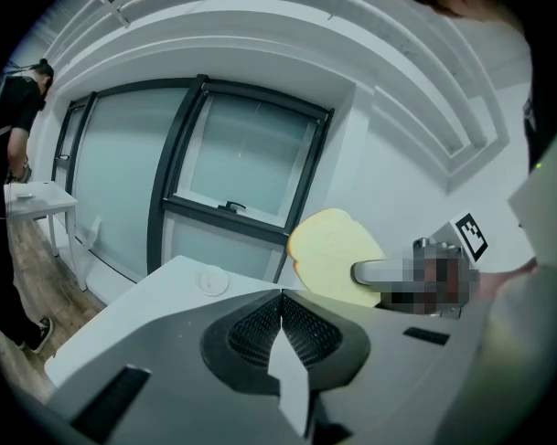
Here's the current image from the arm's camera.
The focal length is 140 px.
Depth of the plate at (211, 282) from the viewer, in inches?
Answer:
Maybe 17.5 inches.
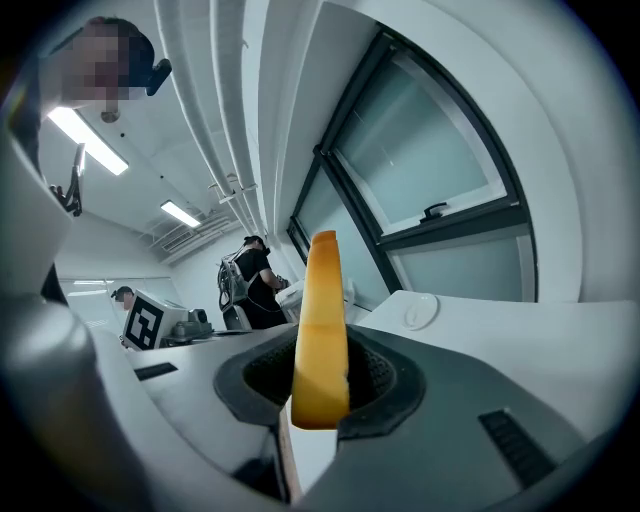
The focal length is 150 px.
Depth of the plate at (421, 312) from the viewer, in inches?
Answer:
Maybe 16.5 inches.
